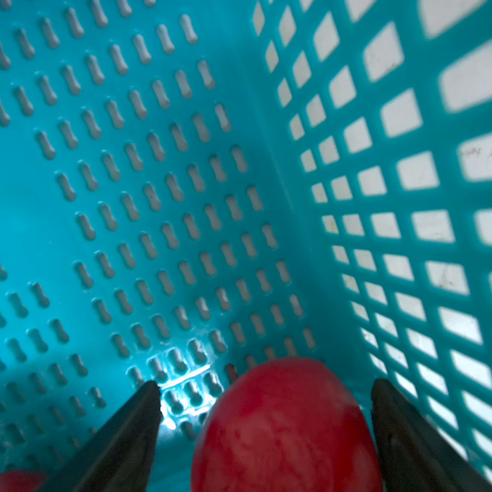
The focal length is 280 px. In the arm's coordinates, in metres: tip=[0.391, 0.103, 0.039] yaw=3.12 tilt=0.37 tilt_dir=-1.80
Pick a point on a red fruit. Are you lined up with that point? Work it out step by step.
Red fruit: pixel (285, 429)
Where the gripper would land: (264, 397)
Gap right in the picture ~ 0.003 m
Gap up in the picture ~ 0.010 m (measured in the arm's xy plane; from this camera angle, the point appears below the landing spot)
Picture right, in the arm's axes = (cos(yaw), sin(yaw)) = (cos(3.12), sin(3.12)) = (-1.000, 0.022)
Picture up, in the arm's axes = (-sin(yaw), cos(yaw)) = (-0.022, -1.000)
Move = gap right * picture right + gap up * picture up = 0.003 * (-1.000, 0.022) + 0.010 * (-0.022, -1.000) = (-0.003, -0.010) m
New position = tip + move = (0.391, 0.103) + (-0.003, -0.010) = (0.388, 0.093) m
Distance to move = sqrt((-0.003)**2 + (-0.010)**2) = 0.010 m
Lined up (within 0.02 m)? 0.010 < 0.02, so yes
